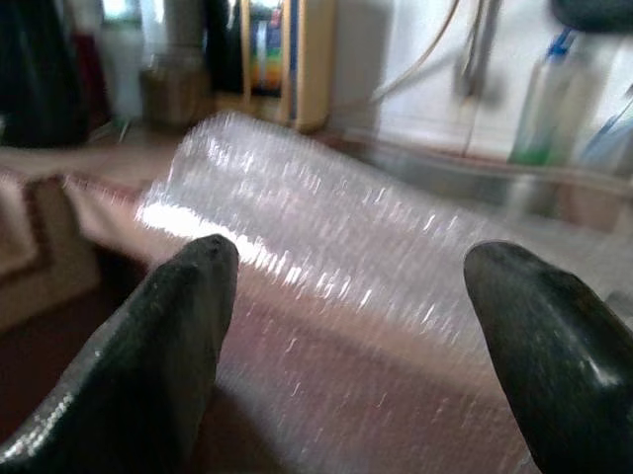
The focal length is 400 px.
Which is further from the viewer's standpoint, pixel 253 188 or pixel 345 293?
pixel 253 188

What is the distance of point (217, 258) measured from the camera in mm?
86

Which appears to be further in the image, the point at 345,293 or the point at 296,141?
the point at 296,141

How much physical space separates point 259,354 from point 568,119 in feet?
1.981

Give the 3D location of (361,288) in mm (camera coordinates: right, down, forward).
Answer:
(36, 43, 298)

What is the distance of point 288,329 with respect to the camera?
0.355m

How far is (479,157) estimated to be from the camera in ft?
2.394

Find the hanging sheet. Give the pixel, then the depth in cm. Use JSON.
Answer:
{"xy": [326, 237], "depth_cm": 34.4}

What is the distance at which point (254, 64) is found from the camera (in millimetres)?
745

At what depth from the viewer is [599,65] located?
1.955ft

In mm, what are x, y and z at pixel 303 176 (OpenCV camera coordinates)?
(-12, -58, 415)

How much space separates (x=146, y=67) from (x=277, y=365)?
24.58 inches

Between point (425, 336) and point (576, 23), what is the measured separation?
61.3cm

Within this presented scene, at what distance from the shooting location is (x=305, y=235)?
351mm

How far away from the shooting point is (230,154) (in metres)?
0.476

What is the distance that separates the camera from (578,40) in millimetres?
599

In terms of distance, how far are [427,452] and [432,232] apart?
7.39 inches

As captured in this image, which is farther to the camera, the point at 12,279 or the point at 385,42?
the point at 385,42
